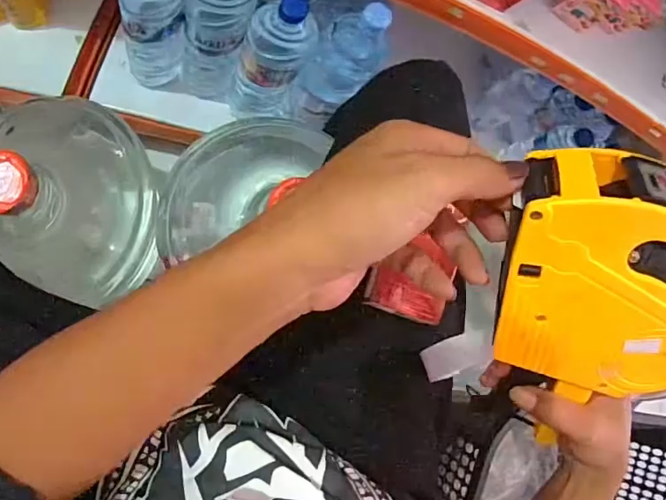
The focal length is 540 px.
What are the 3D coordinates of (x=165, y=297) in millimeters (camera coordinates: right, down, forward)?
(-67, 18, 210)

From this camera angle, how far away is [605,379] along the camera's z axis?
0.279 metres

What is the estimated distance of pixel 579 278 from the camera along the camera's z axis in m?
0.233

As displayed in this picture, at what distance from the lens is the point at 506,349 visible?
0.907 feet

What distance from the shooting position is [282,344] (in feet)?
1.294

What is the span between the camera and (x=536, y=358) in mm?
277

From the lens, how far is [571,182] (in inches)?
8.47

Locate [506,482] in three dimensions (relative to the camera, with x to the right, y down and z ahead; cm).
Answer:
(28.0, 36.7, 77.5)

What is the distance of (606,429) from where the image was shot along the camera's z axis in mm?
297

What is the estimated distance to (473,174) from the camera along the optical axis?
21.1 cm

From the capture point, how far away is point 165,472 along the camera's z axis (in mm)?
312

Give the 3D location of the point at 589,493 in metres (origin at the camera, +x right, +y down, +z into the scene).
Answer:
(0.187, 0.172, 0.330)
